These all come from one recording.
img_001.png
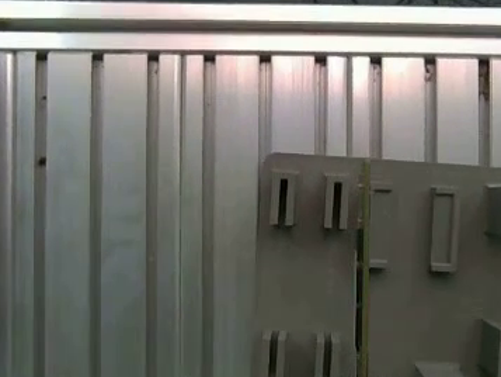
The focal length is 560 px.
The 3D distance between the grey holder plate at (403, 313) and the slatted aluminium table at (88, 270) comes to 22.5 cm.
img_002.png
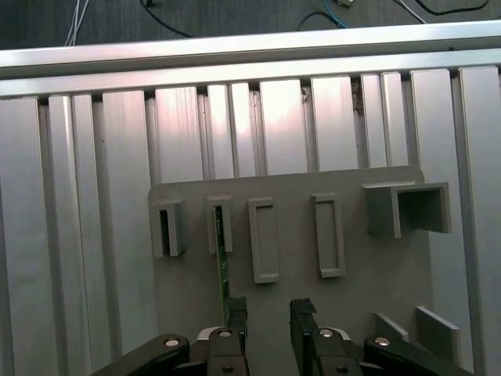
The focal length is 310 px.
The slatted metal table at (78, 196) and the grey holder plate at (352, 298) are 21.9 cm apart.
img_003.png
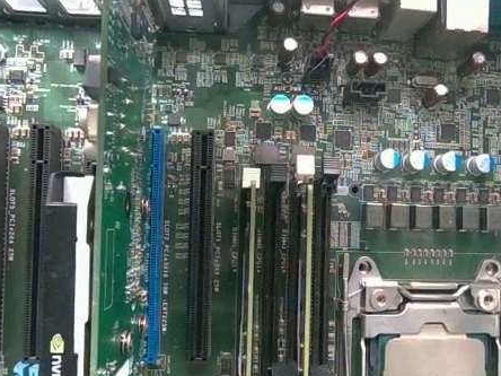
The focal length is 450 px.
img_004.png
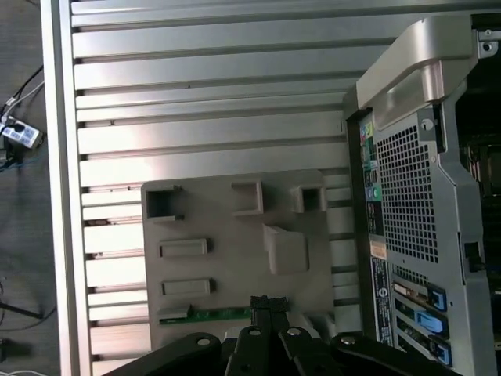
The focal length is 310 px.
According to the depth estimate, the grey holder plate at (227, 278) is 36.2 cm from the camera.
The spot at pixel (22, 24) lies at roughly 121.7 cm from the camera.
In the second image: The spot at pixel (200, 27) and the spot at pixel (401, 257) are 107.6 cm apart.
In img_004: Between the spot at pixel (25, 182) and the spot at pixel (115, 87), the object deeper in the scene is the spot at pixel (25, 182).
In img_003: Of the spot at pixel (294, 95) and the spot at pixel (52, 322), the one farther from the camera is the spot at pixel (294, 95).
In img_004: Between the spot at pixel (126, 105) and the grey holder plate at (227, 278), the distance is 24.1 cm.
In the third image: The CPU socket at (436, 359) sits 17.5 cm from the camera.
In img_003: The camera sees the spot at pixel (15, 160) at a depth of 18.2 cm.
